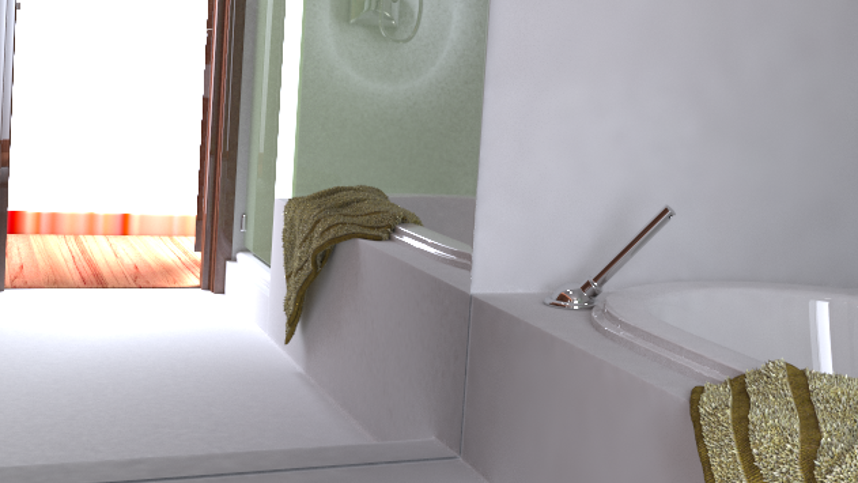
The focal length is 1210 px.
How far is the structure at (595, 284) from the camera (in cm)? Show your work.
Opposite edges: (550, 305), (673, 211)
Physical size ≈ 29.8 cm
Apparent size = √((673 − 550)² + (305 − 211)²) = 155 px
Depth = focal length × physical size / apparent size = 1210 × 29.8 / 155 = 232.6 cm
